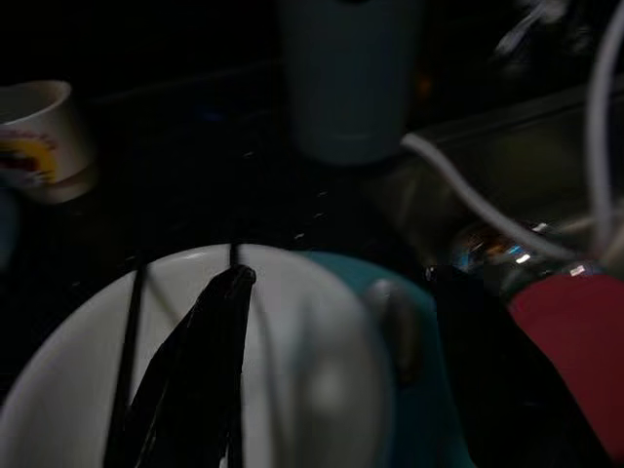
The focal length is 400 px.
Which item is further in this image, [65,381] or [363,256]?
[363,256]

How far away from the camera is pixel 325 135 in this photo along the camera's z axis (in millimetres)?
368

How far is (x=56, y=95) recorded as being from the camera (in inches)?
14.08

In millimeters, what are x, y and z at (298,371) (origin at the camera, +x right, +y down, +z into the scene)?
(-8, 74, 205)

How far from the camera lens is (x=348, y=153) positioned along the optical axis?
1.209 ft

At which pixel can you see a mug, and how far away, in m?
(38, 141), 0.318 m

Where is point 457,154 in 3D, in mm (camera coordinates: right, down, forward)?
(155, -81, 424)

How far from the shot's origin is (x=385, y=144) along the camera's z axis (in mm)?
370

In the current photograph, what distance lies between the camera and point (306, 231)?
1.038 ft

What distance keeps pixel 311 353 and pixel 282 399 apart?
28mm

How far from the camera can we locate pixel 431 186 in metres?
0.418

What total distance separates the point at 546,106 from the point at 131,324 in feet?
1.596

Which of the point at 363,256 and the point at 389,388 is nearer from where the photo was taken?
the point at 389,388

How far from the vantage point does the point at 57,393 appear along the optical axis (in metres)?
0.163

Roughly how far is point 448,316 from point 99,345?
16.0 cm

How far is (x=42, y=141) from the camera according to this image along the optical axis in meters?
0.319

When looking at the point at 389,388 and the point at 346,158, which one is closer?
the point at 389,388

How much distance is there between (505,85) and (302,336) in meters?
0.437
